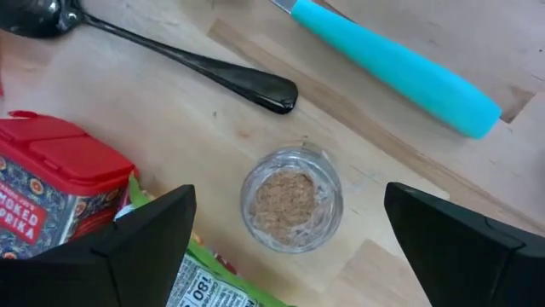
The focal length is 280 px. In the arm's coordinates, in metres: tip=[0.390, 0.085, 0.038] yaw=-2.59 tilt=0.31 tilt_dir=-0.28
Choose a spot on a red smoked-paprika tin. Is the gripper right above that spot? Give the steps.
Red smoked-paprika tin: pixel (65, 174)
Going straight down, the gripper lands at: (297, 199)
Gap right in the image ≈ -0.107 m
Gap up in the image ≈ 0.006 m
Image right, in the arm's axes = (cos(yaw), sin(yaw)) = (cos(-2.59), sin(-2.59)) = (-0.852, -0.524)
Image up, in the arm's axes = (-sin(yaw), cos(yaw)) = (0.524, -0.852)
Move = gap right × image right + gap up × image up = -0.107 × (-0.852, -0.524) + 0.006 × (0.524, -0.852) = (0.094, 0.051) m
New position = tip + move = (0.390, 0.085) + (0.094, 0.051) = (0.484, 0.136) m
Length of the move = √(0.094² + 0.051²) = 0.107 m
Lined up (within 0.02 m)? 0.107 ≥ 0.02, so no
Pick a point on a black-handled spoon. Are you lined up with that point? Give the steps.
Black-handled spoon: pixel (32, 18)
Going straight down, the gripper lands at: (297, 199)
Gap right in the image ≈ -0.154 m
Gap up in the image ≈ 0.086 m
Image right, in the arm's axes = (cos(yaw), sin(yaw)) = (cos(-2.59), sin(-2.59)) = (-0.852, -0.524)
Image up, in the arm's axes = (-sin(yaw), cos(yaw)) = (0.524, -0.852)
Move = gap right × image right + gap up × image up = -0.154 × (-0.852, -0.524) + 0.086 × (0.524, -0.852) = (0.176, 0.007) m
New position = tip + move = (0.390, 0.085) + (0.176, 0.007) = (0.566, 0.092) m
Length of the move = √(0.176² + 0.007²) = 0.176 m
Lined up (within 0.02 m)? 0.176 ≥ 0.02, so no
